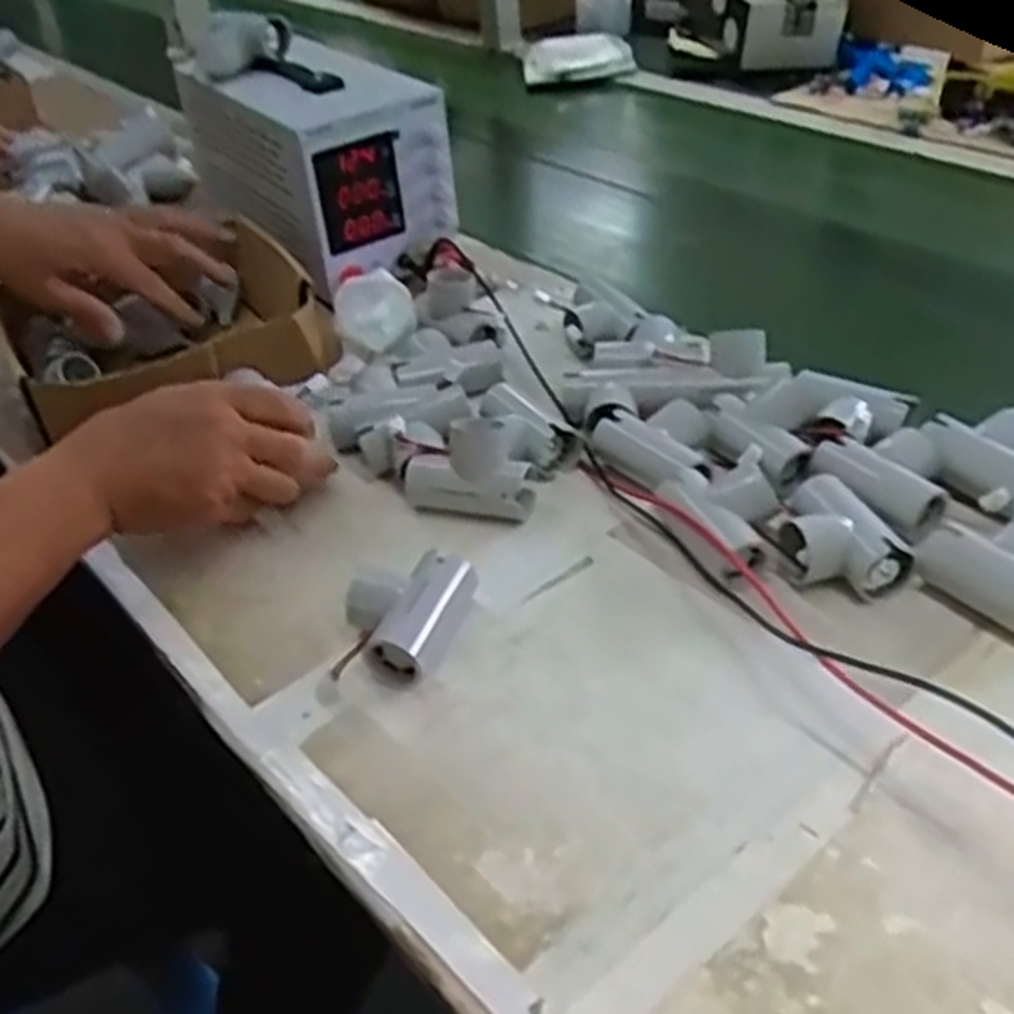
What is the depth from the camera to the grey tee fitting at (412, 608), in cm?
57.0
